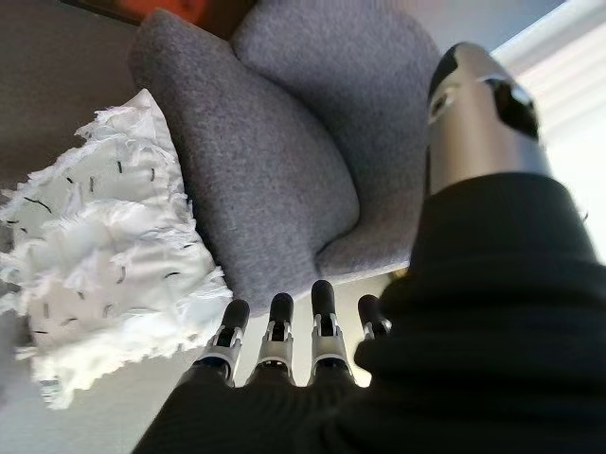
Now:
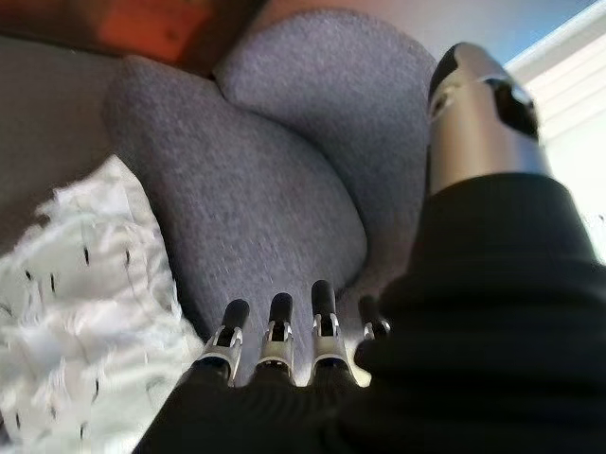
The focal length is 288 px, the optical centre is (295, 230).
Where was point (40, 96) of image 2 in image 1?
[67, 50]
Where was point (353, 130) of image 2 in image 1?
[354, 103]
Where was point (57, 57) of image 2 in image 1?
[83, 16]
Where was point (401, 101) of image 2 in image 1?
[399, 77]
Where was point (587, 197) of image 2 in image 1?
[575, 189]
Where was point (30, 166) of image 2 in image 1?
[58, 111]
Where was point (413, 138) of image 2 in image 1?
[408, 112]
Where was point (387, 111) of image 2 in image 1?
[386, 85]
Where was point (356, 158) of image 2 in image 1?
[355, 129]
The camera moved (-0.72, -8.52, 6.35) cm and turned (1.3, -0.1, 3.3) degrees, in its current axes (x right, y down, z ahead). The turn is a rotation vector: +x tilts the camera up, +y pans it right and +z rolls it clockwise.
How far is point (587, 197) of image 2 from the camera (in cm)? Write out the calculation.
Same point in image 1: (575, 189)
Lens distortion: small
With the camera's turn undone = (575, 189) rotated by (-1.3, 0.1, -3.3) degrees = (572, 180)
Shift in y = 180 − 197 = -17 px
Pixels from centre = 180 − 230 = -50 px
Depth = (focal length × move down − pixels from centre × move ahead) / shift = (288 × (-8.52) − (-50) × 6.35) / (-17) = (-2453.76 − (-317.5)) / (-17) = -2136.26 / (-17) = 125.7 cm
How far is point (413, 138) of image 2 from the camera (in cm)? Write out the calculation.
Same point in image 1: (408, 112)
Lens distortion: small
With the camera's turn undone = (408, 112) rotated by (-1.3, 0.1, -3.3) degrees = (401, 113)
Shift in y = 113 − 138 = -25 px
Pixels from centre = 113 − 230 = -117 px
Depth = (focal length × move down − pixels from centre × move ahead) / shift = (288 × (-8.52) − (-117) × 6.35) / (-25) = (-2453.76 − (-742.95)) / (-25) = -1710.81 / (-25) = 68.4 cm
